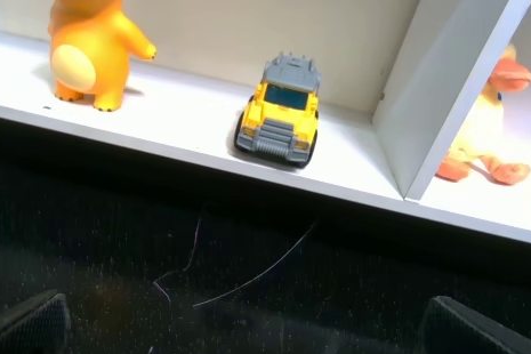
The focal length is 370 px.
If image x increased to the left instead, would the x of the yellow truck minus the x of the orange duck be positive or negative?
negative
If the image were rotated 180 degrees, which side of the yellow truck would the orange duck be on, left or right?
right
